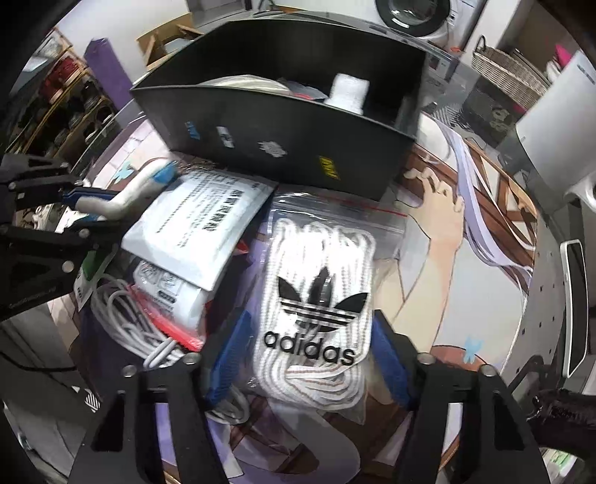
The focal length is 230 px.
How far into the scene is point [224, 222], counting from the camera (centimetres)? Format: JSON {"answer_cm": 11.3}
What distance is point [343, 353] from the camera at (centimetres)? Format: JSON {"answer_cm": 9.9}
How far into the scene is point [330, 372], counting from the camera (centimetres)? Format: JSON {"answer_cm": 9.8}
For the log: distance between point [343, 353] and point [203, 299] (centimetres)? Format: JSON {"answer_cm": 7.0}
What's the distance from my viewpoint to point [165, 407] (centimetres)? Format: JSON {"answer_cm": 10.5}
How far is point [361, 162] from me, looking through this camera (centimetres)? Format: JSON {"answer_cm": 9.5}
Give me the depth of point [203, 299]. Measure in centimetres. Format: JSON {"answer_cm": 9.8}
